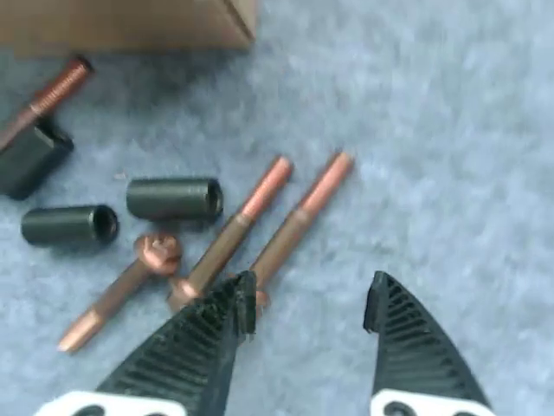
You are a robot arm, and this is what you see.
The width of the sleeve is 1.6 cm.
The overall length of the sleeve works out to 3.7 cm.
